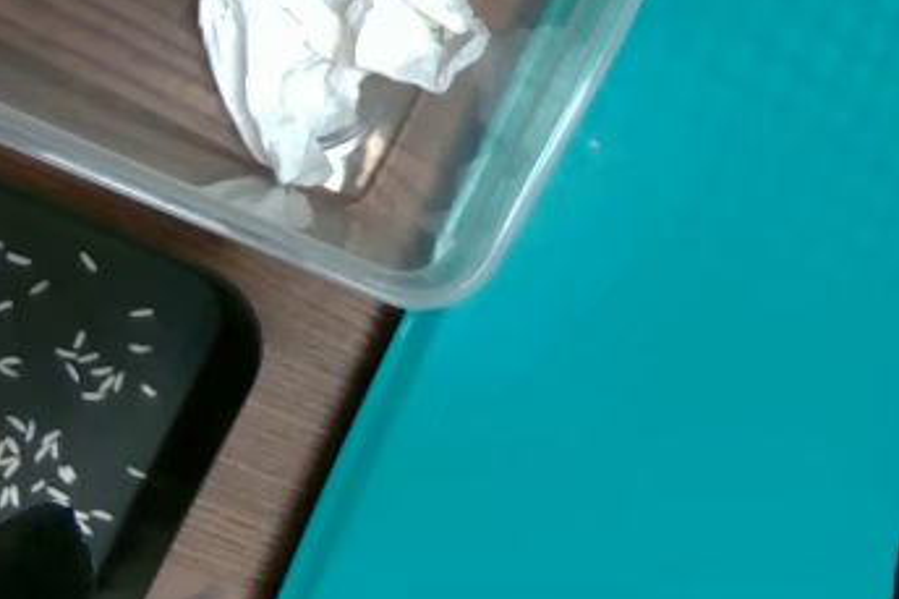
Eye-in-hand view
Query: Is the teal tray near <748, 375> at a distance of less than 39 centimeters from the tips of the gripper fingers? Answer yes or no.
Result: yes
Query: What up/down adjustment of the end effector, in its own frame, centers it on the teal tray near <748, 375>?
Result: down: 12.5 centimeters
